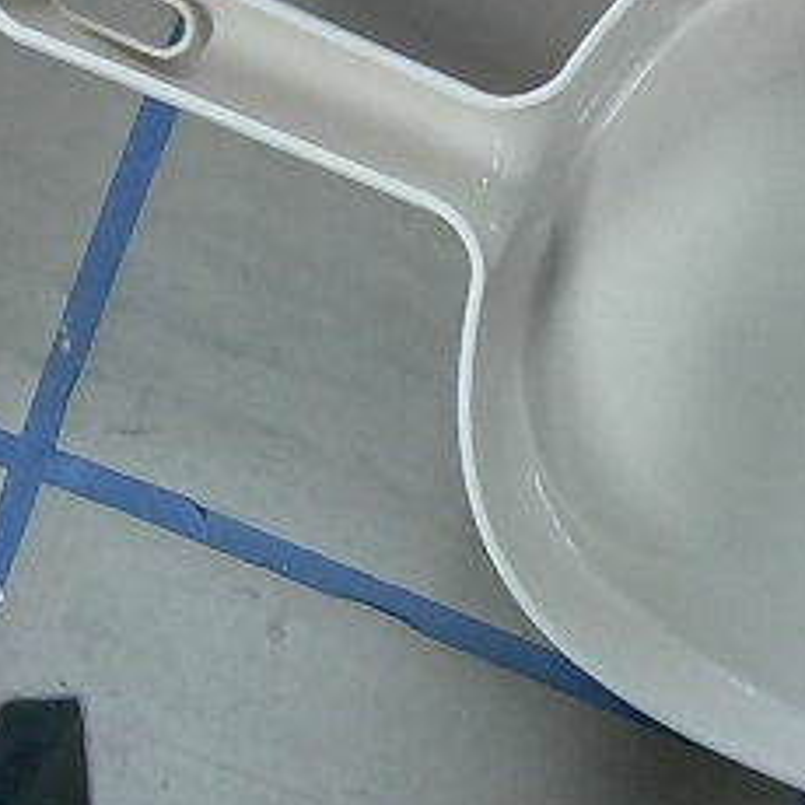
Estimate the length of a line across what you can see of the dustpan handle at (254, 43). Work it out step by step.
Real span ≈ 3.5 cm
Opposite edges: (220, 120), (273, 2)
Apparent span = √((273 − 220)² + (120 − 2)²) = 129 px
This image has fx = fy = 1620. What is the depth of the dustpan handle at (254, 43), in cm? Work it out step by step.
Distance = focal length × real span / apparent span = 1620 × 3.5 / 129 = 44.0 cm
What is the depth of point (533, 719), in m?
0.448
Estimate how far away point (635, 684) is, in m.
0.442
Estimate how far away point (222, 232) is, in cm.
44.7
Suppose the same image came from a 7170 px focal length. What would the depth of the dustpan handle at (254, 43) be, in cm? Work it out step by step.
Distance = focal length × real span / apparent span = 7170 × 3.5 / 129 = 194.5 cm
